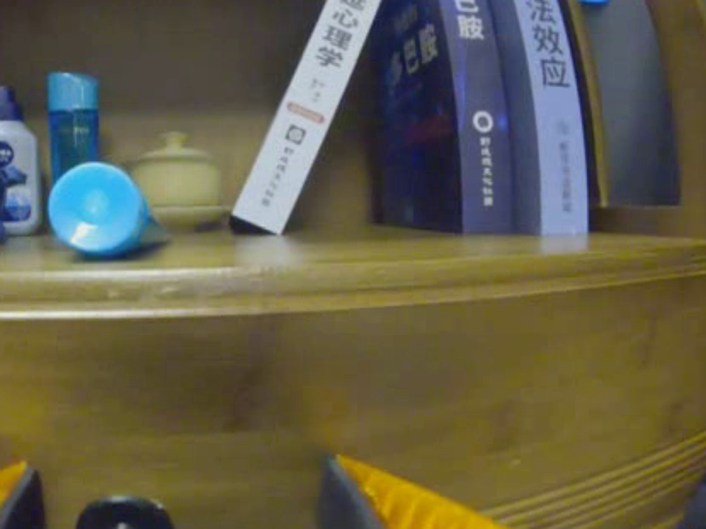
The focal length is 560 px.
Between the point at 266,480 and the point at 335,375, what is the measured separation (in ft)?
0.14

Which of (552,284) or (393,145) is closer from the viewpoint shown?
(552,284)

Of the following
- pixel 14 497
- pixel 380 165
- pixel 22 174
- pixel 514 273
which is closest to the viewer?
pixel 14 497

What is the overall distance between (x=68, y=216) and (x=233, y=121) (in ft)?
1.15

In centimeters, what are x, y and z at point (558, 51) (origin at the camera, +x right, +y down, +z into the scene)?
(13.7, -14.4, 30.7)

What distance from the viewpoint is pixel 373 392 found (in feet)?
0.53

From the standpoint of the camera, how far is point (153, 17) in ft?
1.53

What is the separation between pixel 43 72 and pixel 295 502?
48.7 cm

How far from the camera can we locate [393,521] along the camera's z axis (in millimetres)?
121

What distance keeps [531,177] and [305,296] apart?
0.21 metres

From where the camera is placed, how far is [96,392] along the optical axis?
0.444 feet

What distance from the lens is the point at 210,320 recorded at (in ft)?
0.47

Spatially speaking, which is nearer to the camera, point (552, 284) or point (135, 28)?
point (552, 284)

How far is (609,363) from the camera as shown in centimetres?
19.6

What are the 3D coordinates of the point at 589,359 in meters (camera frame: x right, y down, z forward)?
(0.090, 0.039, 0.191)

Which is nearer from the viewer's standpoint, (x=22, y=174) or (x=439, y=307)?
(x=439, y=307)

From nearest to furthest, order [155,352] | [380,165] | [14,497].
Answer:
[14,497]
[155,352]
[380,165]

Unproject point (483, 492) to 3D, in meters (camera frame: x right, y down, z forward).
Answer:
(0.053, 0.091, 0.183)

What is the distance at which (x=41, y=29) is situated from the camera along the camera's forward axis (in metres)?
0.43

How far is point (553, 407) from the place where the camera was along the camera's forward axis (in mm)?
188

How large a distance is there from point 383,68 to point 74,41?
0.29 meters

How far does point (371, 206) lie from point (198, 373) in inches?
15.15

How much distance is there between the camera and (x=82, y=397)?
0.13 meters
